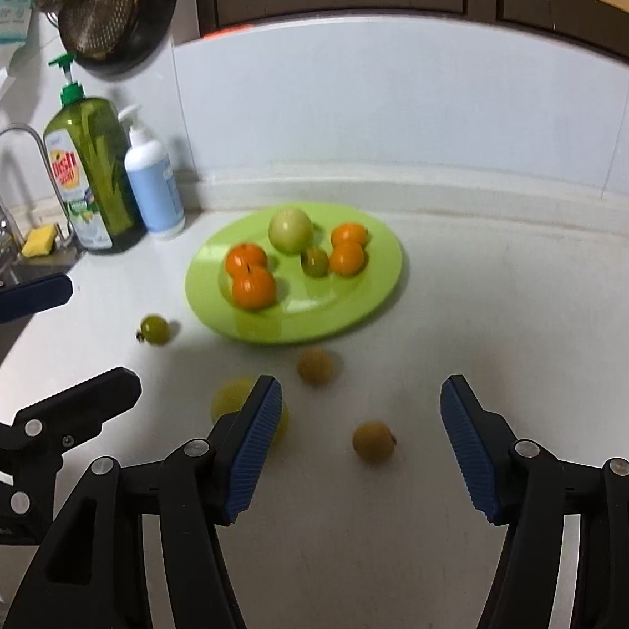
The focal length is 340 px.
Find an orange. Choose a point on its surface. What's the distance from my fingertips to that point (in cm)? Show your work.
Where the fingertips would meet: at (363, 383), depth ≈ 12.9 cm
Orange: at (348, 257), depth ≈ 32.4 cm
Forward = object depth - fingertip depth = 32.4 - 12.9 = 19.5 cm
Right of the fingertips ≈ -1.3 cm
Down from the fingertips ≈ -6.7 cm
Total distance = √(forward² + right² + down²) = √(19.5² + (-1.3)² + (-6.7)²) = 20.7 cm
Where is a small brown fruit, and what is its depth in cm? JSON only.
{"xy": [373, 440], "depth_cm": 19.5}
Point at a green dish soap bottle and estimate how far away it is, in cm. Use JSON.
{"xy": [86, 142], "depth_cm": 28.8}
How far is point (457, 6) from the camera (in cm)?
31.5
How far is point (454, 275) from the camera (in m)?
0.345
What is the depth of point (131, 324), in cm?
29.9
